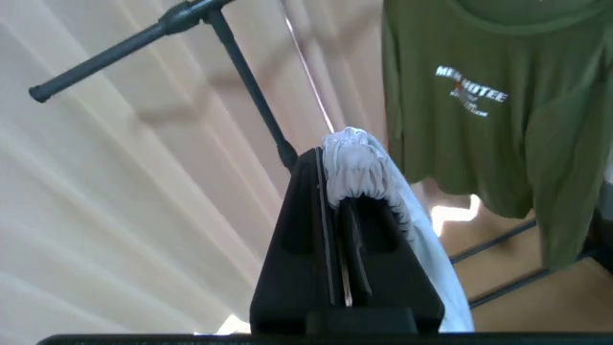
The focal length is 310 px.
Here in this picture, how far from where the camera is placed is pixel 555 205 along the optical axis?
559 millimetres

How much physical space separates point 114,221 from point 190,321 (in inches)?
21.94

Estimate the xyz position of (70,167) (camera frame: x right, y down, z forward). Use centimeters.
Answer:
(-53.7, -1.3, 71.0)

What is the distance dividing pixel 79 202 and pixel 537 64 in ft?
3.200

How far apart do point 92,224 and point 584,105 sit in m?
1.042

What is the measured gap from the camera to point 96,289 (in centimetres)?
94.0

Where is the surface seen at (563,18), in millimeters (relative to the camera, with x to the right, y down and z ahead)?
(329, -196, 395)

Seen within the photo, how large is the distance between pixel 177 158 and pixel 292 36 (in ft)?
1.250

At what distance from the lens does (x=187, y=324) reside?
117.7 centimetres

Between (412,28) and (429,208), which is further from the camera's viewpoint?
(429,208)

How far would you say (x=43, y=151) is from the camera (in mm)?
672

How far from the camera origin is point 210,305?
3.777 feet

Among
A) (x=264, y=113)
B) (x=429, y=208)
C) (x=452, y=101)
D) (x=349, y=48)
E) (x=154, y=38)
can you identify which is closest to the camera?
(x=154, y=38)

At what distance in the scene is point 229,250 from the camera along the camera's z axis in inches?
39.91

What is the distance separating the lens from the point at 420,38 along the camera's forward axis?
589mm

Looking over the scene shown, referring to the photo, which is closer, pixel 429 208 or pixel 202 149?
pixel 202 149

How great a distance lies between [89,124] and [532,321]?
1286 mm

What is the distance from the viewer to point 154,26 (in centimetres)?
40.5

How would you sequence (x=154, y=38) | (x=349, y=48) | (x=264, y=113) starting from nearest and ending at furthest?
(x=154, y=38), (x=264, y=113), (x=349, y=48)

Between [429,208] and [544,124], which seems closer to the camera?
[544,124]

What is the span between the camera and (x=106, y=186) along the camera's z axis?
76.6cm

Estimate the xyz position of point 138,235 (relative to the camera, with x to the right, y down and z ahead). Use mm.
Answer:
(-467, 175, 873)

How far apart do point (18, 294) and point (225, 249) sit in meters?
0.561
